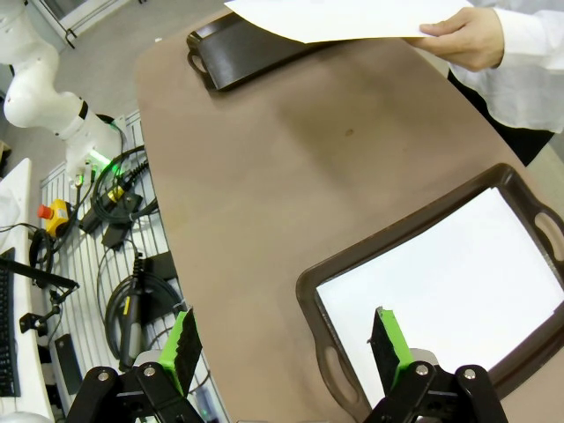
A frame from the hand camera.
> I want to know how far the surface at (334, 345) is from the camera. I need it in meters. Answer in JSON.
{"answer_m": 0.390}
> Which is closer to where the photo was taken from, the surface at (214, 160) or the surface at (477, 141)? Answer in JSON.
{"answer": "surface at (477, 141)"}
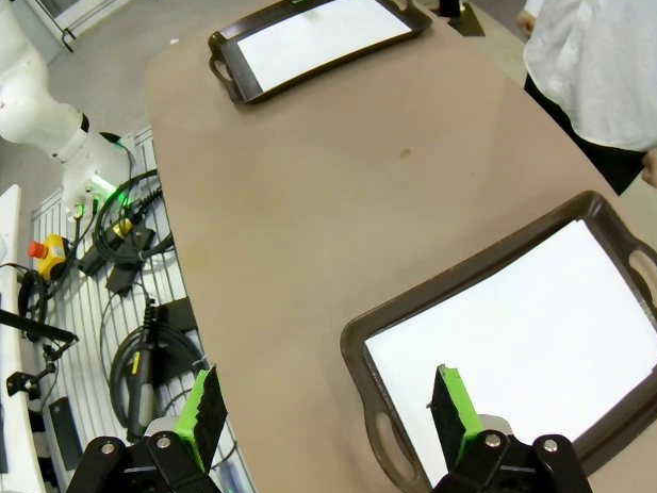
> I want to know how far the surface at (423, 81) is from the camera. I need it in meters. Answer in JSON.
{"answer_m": 0.573}
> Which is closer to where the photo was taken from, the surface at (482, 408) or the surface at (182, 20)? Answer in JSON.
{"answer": "surface at (482, 408)"}
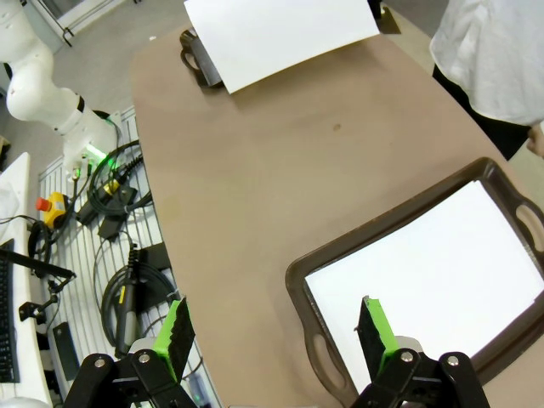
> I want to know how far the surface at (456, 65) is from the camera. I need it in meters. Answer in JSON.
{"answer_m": 0.559}
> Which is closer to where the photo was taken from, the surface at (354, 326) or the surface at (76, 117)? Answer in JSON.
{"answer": "surface at (354, 326)"}
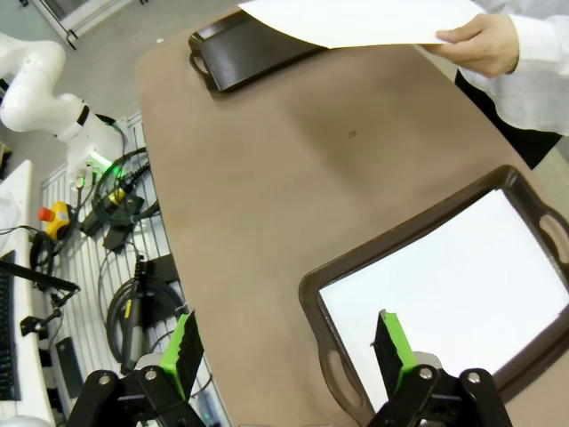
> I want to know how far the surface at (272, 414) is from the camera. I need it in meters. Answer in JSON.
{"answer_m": 0.380}
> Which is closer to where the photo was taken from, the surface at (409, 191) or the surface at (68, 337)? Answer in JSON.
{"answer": "surface at (409, 191)"}
